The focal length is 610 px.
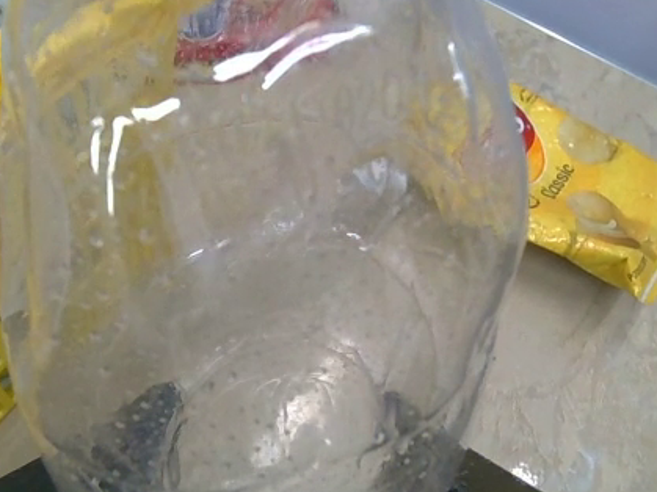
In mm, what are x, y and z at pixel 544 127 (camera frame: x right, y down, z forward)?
(175, -95, 509)

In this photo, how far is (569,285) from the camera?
464 millimetres

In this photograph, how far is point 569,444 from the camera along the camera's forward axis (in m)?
0.396

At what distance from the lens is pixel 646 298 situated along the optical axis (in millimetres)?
408

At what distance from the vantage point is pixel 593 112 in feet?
1.878

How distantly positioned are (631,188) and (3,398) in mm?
466

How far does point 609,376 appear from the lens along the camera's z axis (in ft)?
1.400

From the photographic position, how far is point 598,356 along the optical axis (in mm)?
434

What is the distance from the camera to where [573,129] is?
0.514 meters

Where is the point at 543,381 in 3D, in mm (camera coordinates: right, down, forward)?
(148, 94, 418)

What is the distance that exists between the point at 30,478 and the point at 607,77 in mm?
632

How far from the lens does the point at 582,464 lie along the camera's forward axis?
389 mm

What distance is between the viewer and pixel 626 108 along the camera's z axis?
0.579m

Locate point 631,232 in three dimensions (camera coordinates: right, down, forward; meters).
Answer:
(0.225, -0.009, 0.461)
